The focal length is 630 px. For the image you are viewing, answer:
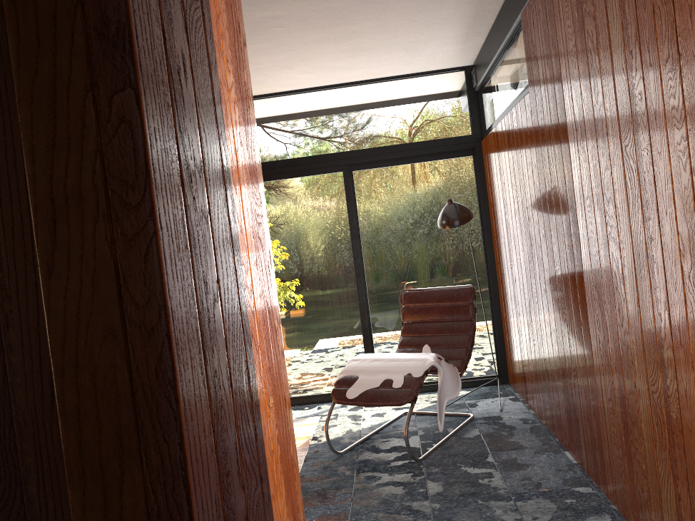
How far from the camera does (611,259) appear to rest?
2.43 metres

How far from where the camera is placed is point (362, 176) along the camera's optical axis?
17.1 feet

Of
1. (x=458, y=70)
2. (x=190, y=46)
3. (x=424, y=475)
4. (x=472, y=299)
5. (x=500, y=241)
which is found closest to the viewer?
(x=190, y=46)

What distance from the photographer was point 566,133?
281 cm

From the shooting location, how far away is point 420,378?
3642mm

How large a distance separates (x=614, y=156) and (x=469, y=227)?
288 centimetres

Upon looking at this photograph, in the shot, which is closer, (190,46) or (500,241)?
(190,46)

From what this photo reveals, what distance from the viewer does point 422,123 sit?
5.11 metres

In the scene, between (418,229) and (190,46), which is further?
(418,229)

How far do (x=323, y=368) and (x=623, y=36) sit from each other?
370 cm

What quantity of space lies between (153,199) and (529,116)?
119 inches

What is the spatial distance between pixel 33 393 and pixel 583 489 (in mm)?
2516

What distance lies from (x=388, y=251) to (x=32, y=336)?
3.97 meters

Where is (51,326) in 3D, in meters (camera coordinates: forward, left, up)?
(0.76, 0.36, -0.08)

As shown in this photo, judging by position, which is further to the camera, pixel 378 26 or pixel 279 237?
pixel 279 237

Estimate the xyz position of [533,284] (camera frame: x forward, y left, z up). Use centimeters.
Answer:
(383, -112, -15)

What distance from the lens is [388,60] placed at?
4652mm

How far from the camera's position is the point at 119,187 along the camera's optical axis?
75 centimetres

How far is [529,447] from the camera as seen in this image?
3617 mm

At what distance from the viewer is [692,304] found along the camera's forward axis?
1824 mm

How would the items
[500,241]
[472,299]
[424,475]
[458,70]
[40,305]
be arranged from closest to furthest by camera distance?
1. [40,305]
2. [424,475]
3. [472,299]
4. [500,241]
5. [458,70]

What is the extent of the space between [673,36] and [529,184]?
1.90 meters

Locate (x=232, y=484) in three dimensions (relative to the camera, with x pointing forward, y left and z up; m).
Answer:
(0.93, 0.17, -0.33)
